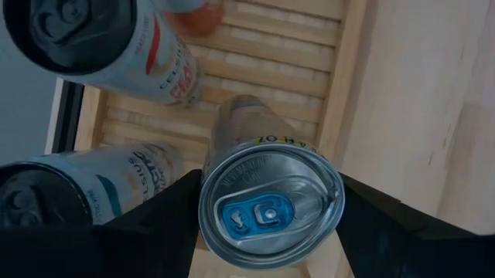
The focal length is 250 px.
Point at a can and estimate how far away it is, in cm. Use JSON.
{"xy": [272, 196], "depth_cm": 8.1}
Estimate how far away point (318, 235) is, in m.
0.087
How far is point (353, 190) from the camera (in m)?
0.085
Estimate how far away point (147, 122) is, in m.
0.261
